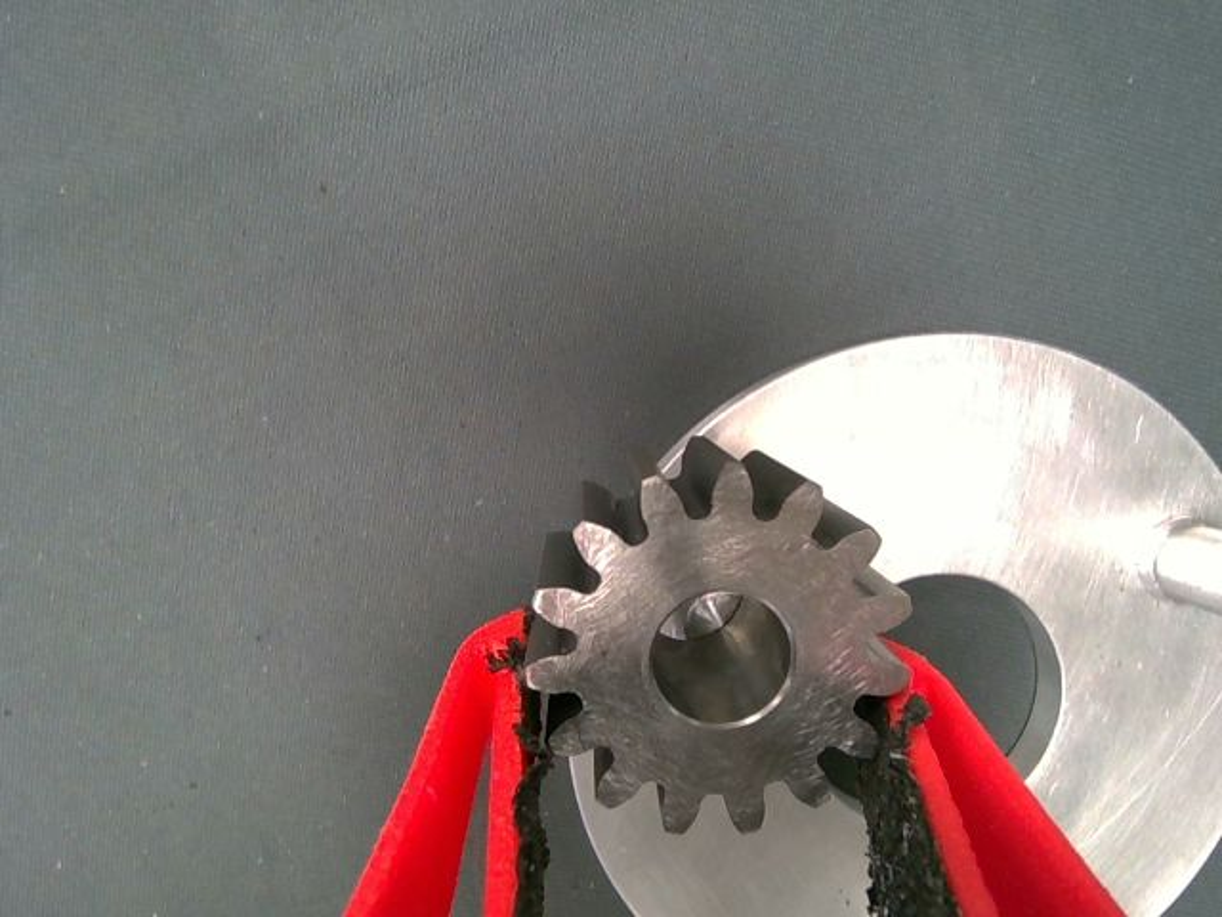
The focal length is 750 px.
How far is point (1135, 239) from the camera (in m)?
0.133
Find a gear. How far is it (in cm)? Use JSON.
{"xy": [673, 593], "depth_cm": 7.7}
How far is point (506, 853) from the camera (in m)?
0.065
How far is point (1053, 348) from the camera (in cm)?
12.6
